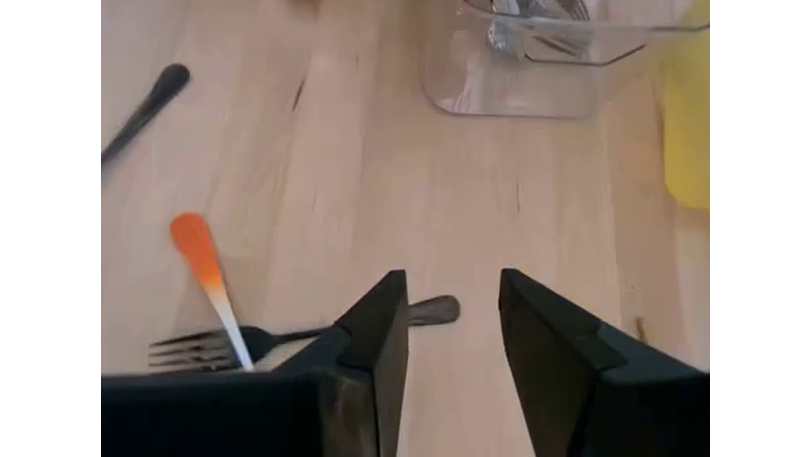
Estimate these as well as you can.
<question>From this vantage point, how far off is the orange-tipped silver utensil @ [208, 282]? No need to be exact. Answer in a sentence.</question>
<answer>From the look of it, the orange-tipped silver utensil @ [208, 282] is 25 centimeters from the camera.</answer>
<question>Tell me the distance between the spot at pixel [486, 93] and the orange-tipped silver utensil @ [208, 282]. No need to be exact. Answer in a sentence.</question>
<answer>The distance from the spot at pixel [486, 93] to the orange-tipped silver utensil @ [208, 282] is 24 centimeters.</answer>
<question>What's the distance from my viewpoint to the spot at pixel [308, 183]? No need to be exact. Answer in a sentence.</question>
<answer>The distance between the lens and the spot at pixel [308, 183] is 28 centimeters.</answer>
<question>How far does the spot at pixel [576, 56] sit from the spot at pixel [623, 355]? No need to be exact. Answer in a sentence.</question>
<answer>The direct distance between the spot at pixel [623, 355] and the spot at pixel [576, 56] works out to 34 centimeters.</answer>
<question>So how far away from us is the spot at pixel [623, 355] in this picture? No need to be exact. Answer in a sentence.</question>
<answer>The image puts the spot at pixel [623, 355] at a depth of 6 centimeters.</answer>
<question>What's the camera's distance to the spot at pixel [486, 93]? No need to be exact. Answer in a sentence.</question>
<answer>Relative to the camera, the spot at pixel [486, 93] sits at a depth of 32 centimeters.</answer>
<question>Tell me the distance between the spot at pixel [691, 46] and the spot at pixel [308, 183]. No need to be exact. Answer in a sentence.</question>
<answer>The 3D distance between the spot at pixel [691, 46] and the spot at pixel [308, 183] comes to 31 centimeters.</answer>
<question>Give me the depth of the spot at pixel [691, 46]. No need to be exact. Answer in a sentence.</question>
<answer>The spot at pixel [691, 46] appears at a camera distance of 32 centimeters.</answer>
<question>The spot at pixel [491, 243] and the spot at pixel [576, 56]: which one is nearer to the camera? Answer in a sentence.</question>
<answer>Of the spot at pixel [576, 56] and the spot at pixel [491, 243], the one nearer the lens is the spot at pixel [491, 243].</answer>
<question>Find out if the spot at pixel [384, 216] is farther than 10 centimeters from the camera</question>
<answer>yes</answer>
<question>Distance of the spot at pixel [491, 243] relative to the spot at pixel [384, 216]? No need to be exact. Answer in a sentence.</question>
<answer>The spot at pixel [384, 216] and the spot at pixel [491, 243] are 7 centimeters apart.</answer>
